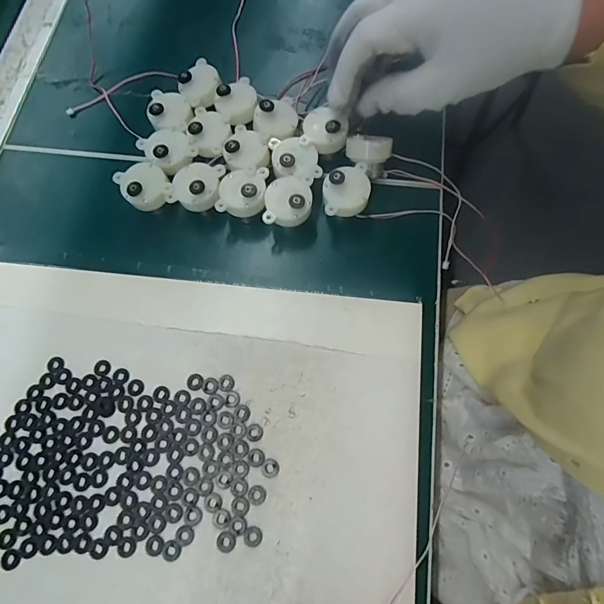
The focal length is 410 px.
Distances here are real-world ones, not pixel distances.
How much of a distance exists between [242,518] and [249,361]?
0.301ft

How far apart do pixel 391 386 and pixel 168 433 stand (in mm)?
142

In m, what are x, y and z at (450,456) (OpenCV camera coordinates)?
(0.128, 0.133, 0.350)

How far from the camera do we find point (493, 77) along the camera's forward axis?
0.803 feet

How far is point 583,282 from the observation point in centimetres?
38.6

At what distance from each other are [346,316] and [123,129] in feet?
0.753

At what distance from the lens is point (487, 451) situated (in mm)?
297

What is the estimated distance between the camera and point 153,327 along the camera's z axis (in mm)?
275

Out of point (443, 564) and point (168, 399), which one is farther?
point (443, 564)

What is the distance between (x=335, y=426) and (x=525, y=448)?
0.125 m

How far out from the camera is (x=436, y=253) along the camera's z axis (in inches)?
11.37

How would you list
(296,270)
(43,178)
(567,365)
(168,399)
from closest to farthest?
(567,365)
(168,399)
(296,270)
(43,178)

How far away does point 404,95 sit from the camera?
10.21 inches

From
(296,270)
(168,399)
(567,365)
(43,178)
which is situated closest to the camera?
(567,365)

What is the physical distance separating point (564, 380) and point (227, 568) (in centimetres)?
21.6

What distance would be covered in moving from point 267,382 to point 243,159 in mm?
155

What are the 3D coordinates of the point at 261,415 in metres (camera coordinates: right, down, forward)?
(-0.025, 0.071, 0.253)

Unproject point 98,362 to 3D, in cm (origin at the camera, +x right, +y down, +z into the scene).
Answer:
(-13.3, 4.0, 26.7)

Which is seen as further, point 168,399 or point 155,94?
point 155,94

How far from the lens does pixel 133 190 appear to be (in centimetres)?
27.4

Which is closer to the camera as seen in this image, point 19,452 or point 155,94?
point 19,452

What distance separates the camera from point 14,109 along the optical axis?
0.340 m

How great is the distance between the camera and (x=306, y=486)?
0.238 meters
